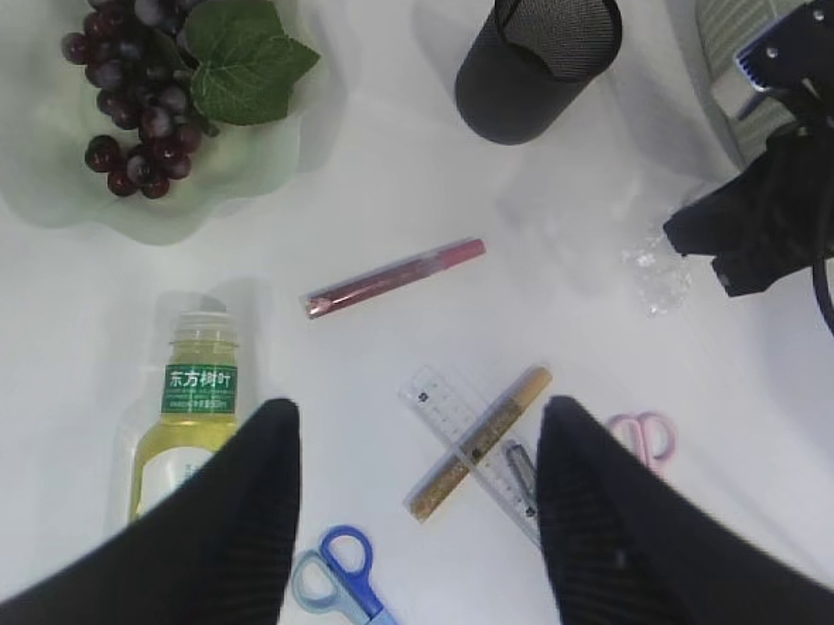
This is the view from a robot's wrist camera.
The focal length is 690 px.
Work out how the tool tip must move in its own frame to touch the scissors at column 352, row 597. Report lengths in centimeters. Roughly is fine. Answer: 4 cm to the left, 27 cm down and 22 cm forward.
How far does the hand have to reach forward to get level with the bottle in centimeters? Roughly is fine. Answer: About 22 cm along the axis.
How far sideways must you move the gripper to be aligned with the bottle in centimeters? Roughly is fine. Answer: Best guess: 12 cm to the left.
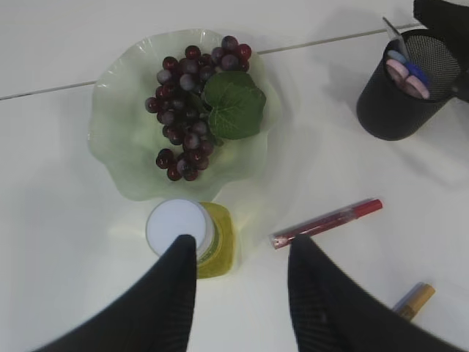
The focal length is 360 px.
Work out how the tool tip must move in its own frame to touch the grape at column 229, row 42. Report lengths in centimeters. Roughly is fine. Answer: 1 cm to the left, 5 cm up and 32 cm forward.
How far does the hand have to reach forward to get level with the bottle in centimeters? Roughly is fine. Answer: About 10 cm along the axis.
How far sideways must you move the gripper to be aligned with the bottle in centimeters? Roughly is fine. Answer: Best guess: 2 cm to the left.
